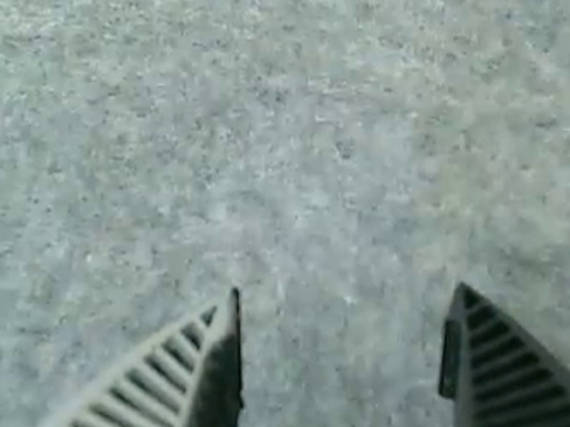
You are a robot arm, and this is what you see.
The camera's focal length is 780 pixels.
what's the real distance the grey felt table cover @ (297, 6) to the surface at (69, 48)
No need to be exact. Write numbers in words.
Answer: Two inches
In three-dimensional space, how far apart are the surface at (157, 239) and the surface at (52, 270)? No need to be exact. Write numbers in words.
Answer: One inch
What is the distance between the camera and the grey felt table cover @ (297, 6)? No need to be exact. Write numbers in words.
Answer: Eight inches
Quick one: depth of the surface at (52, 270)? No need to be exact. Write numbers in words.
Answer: Seven inches
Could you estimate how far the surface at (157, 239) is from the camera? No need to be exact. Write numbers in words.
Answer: Seven inches
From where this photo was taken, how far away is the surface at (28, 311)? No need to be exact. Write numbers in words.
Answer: Seven inches
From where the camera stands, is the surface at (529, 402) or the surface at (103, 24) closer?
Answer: The surface at (529, 402)
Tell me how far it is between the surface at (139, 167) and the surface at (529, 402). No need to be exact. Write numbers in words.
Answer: Four inches
